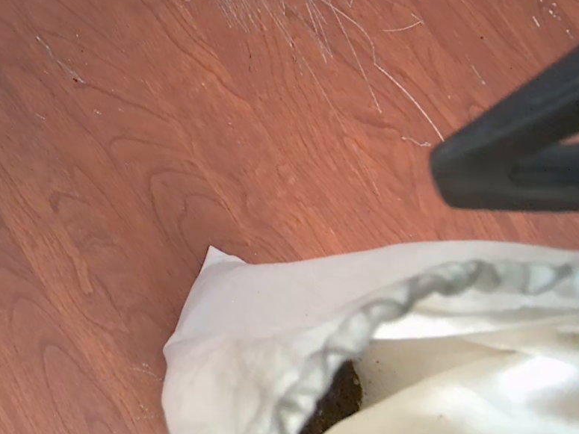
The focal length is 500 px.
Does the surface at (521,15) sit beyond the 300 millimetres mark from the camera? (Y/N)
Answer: Y
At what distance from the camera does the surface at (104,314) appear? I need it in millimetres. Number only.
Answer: 345
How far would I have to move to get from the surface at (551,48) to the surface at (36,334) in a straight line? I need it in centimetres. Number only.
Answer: 51.4
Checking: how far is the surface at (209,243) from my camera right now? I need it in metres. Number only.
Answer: 0.381
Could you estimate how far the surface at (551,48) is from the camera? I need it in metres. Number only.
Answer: 0.525
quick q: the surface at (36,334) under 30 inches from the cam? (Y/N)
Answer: Y
